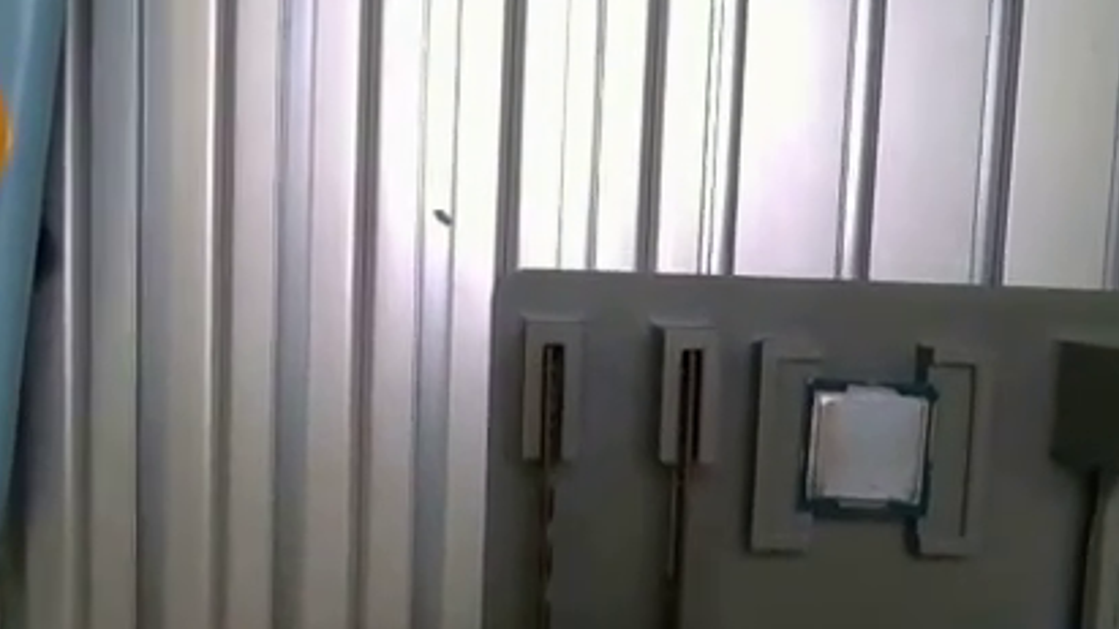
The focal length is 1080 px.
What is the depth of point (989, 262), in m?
0.310
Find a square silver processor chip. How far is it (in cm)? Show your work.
Pixel: (864, 426)
Opposite edges: (868, 385), (868, 510)
Size in the image = 510 − 385 = 125 px
Real size ≈ 3.5 cm
Depth = focal length × real size ÷ size in the image = 1080 × 3.5 ÷ 125 = 30.2 cm
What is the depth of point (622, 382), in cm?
29.9
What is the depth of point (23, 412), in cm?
30.4
